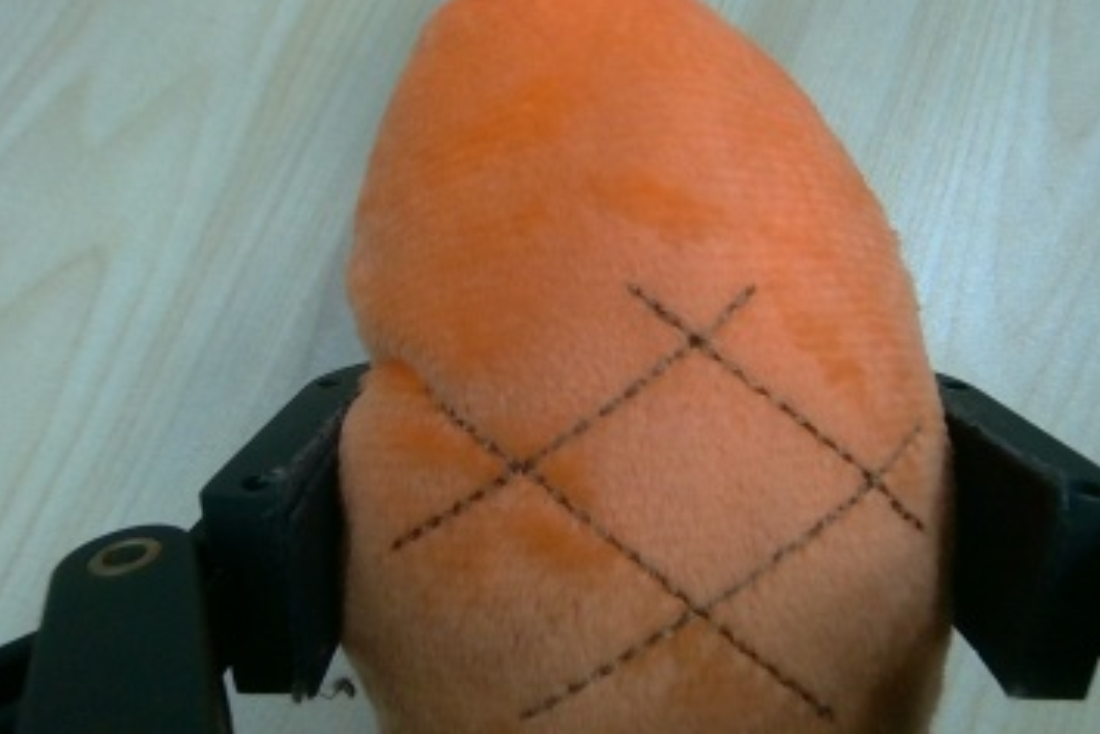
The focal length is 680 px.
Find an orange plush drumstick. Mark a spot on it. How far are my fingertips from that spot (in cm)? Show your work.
Where the fingertips would meet: at (629, 405), depth ≈ 11.4 cm
Orange plush drumstick: at (647, 440), depth ≈ 6.2 cm
Ahead = object depth − fingertip depth = 6.2 − 11.4 = -5.2 cm
Right of the fingertips ≈ -0.3 cm
Down from the fingertips ≈ 0.0 cm
Total distance = √(ahead² + right² + down²) = √((-5.2)² + (-0.3)² + 0.0²) = 5.2 cm
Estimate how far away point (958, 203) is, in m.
0.133
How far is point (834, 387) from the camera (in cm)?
6.5
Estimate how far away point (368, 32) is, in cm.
13.9
